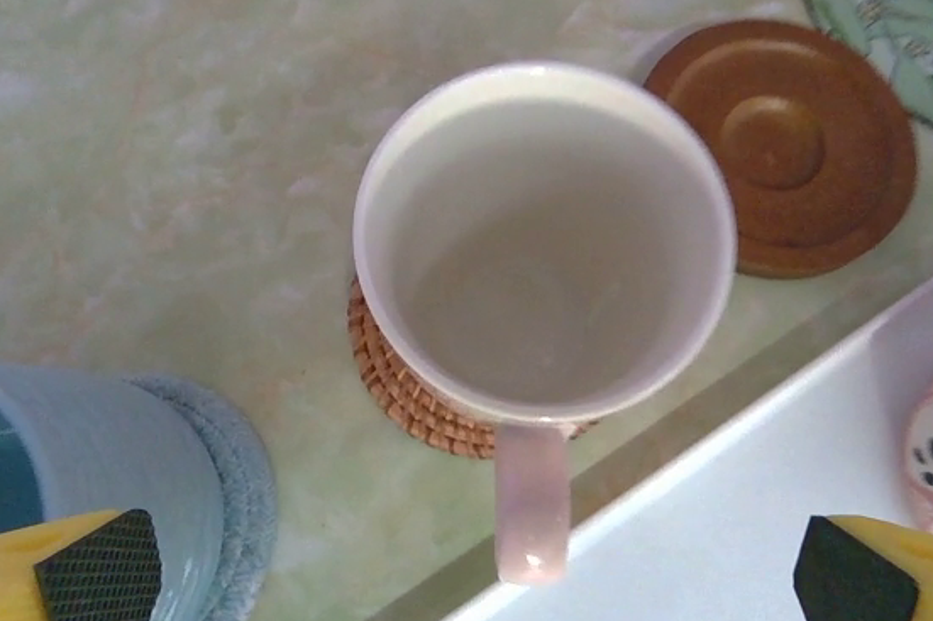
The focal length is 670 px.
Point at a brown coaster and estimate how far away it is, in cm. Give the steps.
Location: (803, 127)
Opposite edges: (736, 23), (856, 256)
Apparent span = √((856 - 736)² + (256 - 23)²) = 262 px
True span ≈ 10.6 cm
Distance from the camera = focal length · true span / apparent span = 670 · 10.6 / 262 = 27.1 cm
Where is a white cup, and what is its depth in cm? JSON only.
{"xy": [544, 217], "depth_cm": 20.5}
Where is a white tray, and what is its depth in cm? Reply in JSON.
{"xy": [673, 610], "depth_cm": 21.8}
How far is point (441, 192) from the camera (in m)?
0.174
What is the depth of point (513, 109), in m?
0.158
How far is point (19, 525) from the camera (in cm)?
21.7
